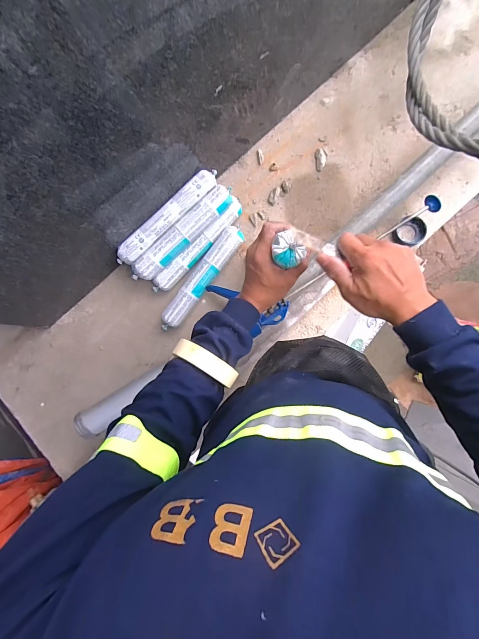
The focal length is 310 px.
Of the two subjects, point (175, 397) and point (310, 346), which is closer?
point (175, 397)

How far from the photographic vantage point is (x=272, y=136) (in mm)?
745

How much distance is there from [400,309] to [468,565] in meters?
0.231

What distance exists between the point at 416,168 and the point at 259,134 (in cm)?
35.3

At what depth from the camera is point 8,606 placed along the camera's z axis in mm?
177

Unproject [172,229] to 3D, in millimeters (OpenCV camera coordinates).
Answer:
(-145, -195, 668)

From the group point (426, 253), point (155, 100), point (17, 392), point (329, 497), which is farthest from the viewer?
point (426, 253)

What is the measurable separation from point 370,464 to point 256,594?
12.8 cm

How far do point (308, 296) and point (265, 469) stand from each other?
48.6 cm

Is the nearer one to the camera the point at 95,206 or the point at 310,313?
the point at 95,206

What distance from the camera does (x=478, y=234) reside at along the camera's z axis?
1.455 meters

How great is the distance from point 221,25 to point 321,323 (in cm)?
54.2

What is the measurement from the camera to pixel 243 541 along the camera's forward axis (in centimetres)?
18.7

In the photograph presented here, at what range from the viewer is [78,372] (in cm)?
72.9

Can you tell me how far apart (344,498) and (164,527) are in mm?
123

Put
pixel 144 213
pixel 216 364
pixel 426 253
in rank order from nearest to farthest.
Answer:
pixel 216 364 → pixel 144 213 → pixel 426 253

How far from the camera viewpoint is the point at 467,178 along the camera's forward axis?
70.3cm

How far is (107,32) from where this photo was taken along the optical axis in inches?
13.55

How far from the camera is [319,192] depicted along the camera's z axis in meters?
0.730

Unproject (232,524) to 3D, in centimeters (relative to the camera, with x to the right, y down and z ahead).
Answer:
(-0.5, 13.1, 19.7)

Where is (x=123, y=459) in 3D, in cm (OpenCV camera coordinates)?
(-11.0, 13.3, 29.1)

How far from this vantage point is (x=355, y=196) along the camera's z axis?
0.719 meters
